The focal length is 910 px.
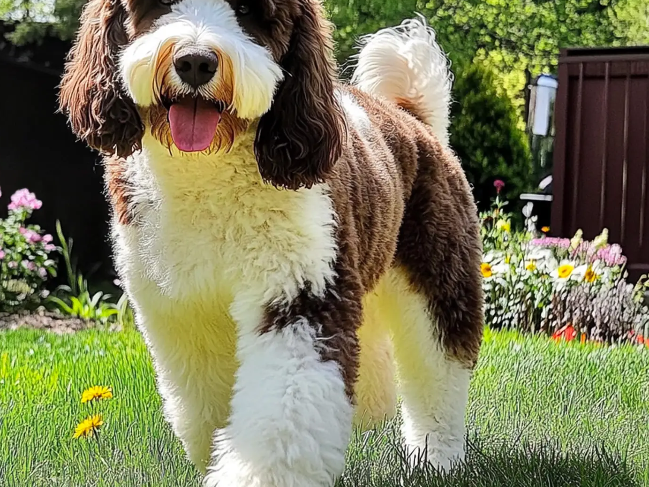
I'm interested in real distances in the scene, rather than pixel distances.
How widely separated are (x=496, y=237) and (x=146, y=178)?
5533 millimetres

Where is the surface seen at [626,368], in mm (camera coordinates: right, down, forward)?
(1557, 643, 4807)

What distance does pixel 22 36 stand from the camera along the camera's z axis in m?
8.35

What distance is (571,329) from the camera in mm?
6402

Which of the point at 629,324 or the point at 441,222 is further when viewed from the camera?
the point at 629,324

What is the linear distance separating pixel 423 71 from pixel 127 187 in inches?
67.4

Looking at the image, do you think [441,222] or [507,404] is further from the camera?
[507,404]

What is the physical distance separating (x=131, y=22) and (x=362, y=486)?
1498 mm

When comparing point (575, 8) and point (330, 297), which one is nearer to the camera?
point (330, 297)

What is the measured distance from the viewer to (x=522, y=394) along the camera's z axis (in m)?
4.14

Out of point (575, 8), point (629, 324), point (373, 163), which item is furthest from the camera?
point (575, 8)

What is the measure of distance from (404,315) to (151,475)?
1.10 meters

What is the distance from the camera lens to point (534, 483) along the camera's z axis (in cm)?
281

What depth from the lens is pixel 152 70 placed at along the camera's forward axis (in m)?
2.21

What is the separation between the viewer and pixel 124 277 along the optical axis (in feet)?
8.82

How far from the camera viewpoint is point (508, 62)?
18.5 metres

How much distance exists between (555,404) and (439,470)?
1.17m

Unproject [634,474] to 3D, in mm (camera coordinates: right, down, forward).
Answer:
(966, 719, 2917)

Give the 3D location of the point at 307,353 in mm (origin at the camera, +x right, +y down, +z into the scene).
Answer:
(-43, 278, 2341)

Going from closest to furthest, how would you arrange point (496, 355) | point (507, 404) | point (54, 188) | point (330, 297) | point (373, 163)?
point (330, 297) → point (373, 163) → point (507, 404) → point (496, 355) → point (54, 188)

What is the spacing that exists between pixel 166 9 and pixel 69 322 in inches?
209

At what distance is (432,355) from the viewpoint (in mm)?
3329

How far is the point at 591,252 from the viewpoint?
7.54m
